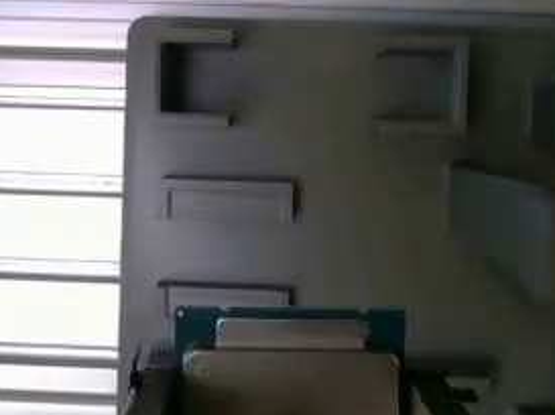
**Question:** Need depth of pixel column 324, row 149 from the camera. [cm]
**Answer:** Maybe 35.6cm.

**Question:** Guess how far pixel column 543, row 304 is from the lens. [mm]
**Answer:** That's 369mm.

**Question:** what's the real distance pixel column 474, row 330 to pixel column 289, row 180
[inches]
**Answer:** approx 4.2in

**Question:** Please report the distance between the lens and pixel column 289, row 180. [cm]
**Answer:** Close to 35.7cm.

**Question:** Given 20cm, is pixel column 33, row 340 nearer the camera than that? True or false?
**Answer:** False

